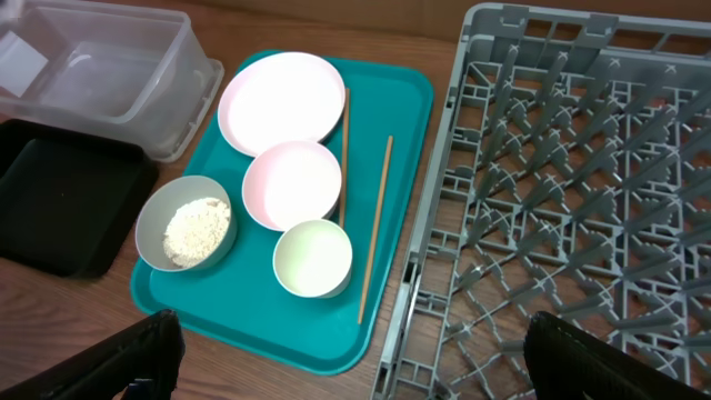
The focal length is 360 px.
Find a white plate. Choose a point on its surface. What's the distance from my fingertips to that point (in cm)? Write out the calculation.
Where the fingertips would meet: at (351, 330), depth ≈ 9.5 cm
White plate: at (282, 100), depth ≈ 53.4 cm
Ahead = object depth - fingertip depth = 53.4 - 9.5 = 43.9 cm
Right of the fingertips ≈ -10.2 cm
Down from the fingertips ≈ -18.0 cm
Distance = √(ahead² + right² + down²) = √(43.9² + (-10.2)² + (-18.0)²) = 48.5 cm
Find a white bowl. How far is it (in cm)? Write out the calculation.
Pixel: (314, 250)
Opposite edges: (273, 258), (351, 258)
Span in the image = 351 - 273 = 78 px
Actual span ≈ 7.6 cm
Depth = focal length · actual span / span in the image = 360 · 7.6 / 78 = 35.1 cm
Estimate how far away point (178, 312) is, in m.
0.42
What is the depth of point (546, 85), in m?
0.44
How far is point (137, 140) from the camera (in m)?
0.47
